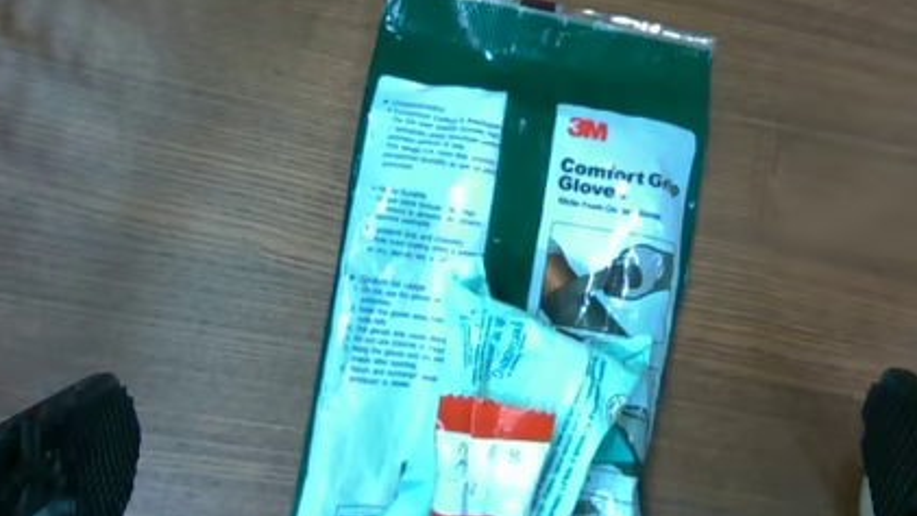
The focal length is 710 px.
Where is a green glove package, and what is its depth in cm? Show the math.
Position in the image: (526, 186)
Edge pixels: (341, 258), (674, 315)
Size in the image = sqrt((674 - 341)^2 + (315 - 258)^2) = 338 px
True size: about 12.6 cm
Depth = focal length * true size / size in the image = 710 * 12.6 / 338 = 26.5 cm
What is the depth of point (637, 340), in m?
0.261
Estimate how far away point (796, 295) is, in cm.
29.3
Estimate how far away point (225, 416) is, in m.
0.255
